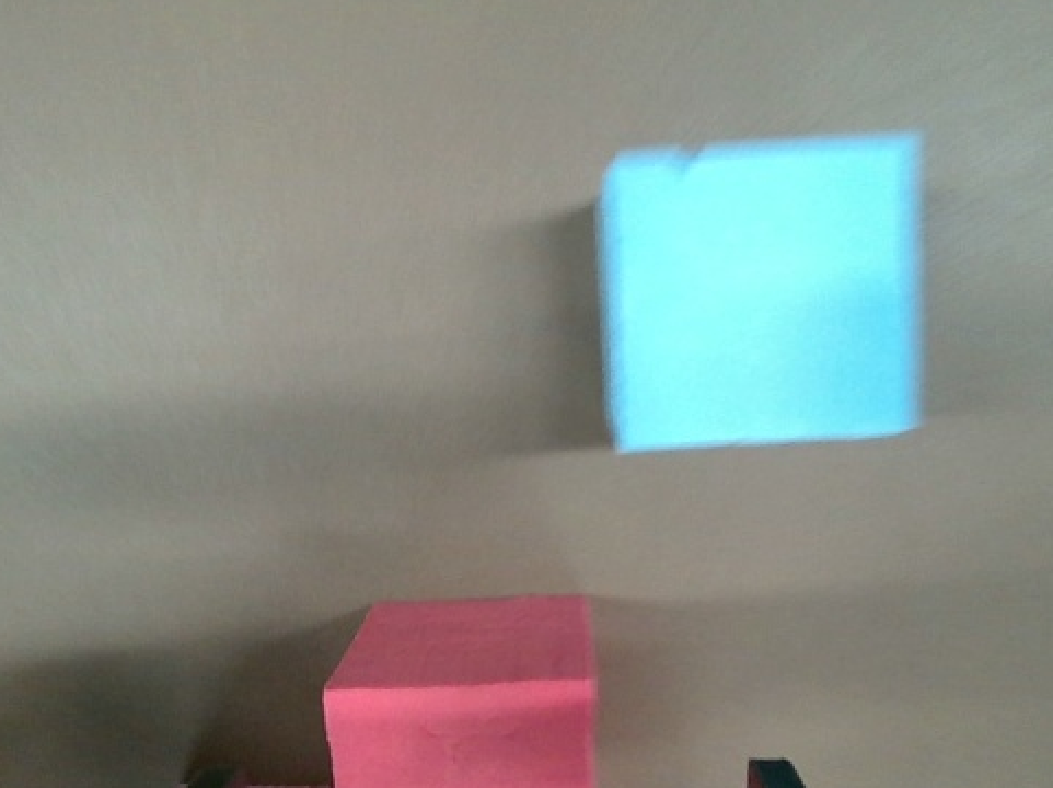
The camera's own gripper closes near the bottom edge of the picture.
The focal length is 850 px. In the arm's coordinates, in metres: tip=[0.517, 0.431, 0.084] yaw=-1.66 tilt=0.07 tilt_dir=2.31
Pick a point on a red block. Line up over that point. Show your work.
Red block: at (458, 701)
Going straight down, the gripper lands at: (509, 725)
Error right in the image: about -0.012 m
Error up in the image: about 0.006 m
Image right, in the arm's axes = (cos(yaw), sin(yaw)) = (cos(-1.66), sin(-1.66)) = (-0.089, -0.996)
Image up, in the arm's axes = (-sin(yaw), cos(yaw)) = (0.996, -0.089)
Move = error right * image right + error up * image up = -0.012 * (-0.089, -0.996) + 0.006 * (0.996, -0.089) = (0.007, 0.011) m
Goal = tip + move = (0.517, 0.431) + (0.007, 0.011) = (0.524, 0.442) m
Length of the move = sqrt(0.007^2 + 0.011^2) = 0.013 m
Lined up before moving (within 0.02 m)? 0.013 < 0.02, so yes
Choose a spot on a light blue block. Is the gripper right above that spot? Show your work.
Light blue block: at (760, 259)
Going straight down, the gripper lands at: (509, 725)
Error right in the image: about 0.052 m
Error up in the image: about 0.099 m
Image right, in the arm's axes = (cos(yaw), sin(yaw)) = (cos(-1.66), sin(-1.66)) = (-0.089, -0.996)
Image up, in the arm's axes = (-sin(yaw), cos(yaw)) = (0.996, -0.089)
Move = error right * image right + error up * image up = 0.052 * (-0.089, -0.996) + 0.099 * (0.996, -0.089) = (0.094, -0.061) m
Goal = tip + move = (0.517, 0.431) + (0.094, -0.061) = (0.611, 0.370) m
Length of the move = sqrt(0.094^2 + (-0.061)^2) = 0.112 m
Lined up (within 0.02 m)? 0.112 >= 0.02, so no
